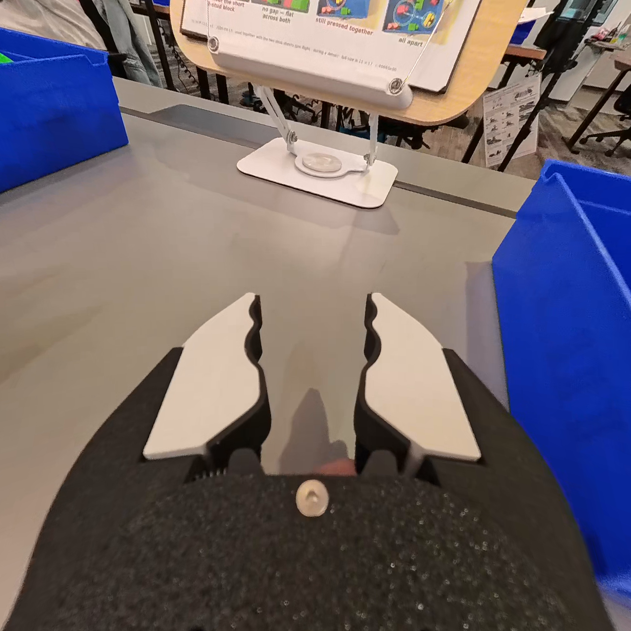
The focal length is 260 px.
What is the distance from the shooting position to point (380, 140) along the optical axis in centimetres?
179.1

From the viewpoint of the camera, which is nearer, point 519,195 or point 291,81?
point 291,81

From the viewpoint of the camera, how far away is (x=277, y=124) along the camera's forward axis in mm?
389

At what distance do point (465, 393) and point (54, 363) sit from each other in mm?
246

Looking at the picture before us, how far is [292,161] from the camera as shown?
42.2 cm

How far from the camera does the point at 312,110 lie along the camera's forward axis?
2.728m

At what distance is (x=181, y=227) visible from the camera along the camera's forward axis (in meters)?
0.292

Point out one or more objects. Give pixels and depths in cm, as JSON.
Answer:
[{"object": "stand", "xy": [317, 177], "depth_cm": 39.5}]

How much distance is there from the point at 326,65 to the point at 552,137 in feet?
15.338

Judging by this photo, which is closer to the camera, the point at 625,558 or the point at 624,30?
the point at 625,558

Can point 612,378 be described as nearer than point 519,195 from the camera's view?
Yes

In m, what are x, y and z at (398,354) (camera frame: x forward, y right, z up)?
(0.088, 0.028, -0.013)

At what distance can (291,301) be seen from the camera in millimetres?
239

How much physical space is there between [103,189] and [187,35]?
0.640 ft

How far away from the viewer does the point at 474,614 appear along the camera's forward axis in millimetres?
37

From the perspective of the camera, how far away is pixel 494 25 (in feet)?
0.728

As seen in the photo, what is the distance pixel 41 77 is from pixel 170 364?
41.9 centimetres

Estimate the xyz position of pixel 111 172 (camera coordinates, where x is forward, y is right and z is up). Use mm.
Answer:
(350, -269, 189)
